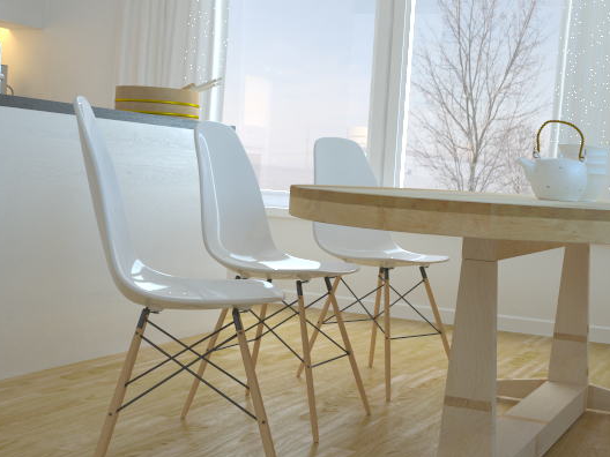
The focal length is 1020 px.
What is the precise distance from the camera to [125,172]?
4.00 metres

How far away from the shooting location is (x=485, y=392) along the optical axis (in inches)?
91.3

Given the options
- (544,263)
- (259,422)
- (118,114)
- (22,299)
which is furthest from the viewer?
(544,263)

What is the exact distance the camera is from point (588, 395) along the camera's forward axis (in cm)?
347

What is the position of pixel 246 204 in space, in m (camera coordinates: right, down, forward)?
(-0.19, -0.08, 3.33)

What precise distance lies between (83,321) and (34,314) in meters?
0.29

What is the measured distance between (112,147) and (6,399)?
44.3 inches

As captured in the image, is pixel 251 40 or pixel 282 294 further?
pixel 251 40

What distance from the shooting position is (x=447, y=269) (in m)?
5.41

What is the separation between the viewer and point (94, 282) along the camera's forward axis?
3.88 m

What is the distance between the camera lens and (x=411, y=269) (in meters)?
5.49

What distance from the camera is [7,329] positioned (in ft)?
11.4

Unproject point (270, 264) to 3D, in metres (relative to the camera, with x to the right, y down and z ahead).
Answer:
(-0.11, 0.12, 3.27)

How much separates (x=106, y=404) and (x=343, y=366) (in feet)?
3.75

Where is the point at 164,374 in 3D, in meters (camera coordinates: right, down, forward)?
(-0.50, 0.52, 3.70)

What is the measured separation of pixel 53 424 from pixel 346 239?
1.38 meters

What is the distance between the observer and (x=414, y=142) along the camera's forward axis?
557cm

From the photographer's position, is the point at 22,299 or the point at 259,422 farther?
the point at 22,299

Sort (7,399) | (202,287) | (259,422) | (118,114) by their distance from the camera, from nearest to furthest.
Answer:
(259,422), (202,287), (7,399), (118,114)

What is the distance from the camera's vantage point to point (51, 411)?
3.08 meters

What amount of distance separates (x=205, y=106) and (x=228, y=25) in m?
0.49

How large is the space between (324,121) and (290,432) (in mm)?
3051
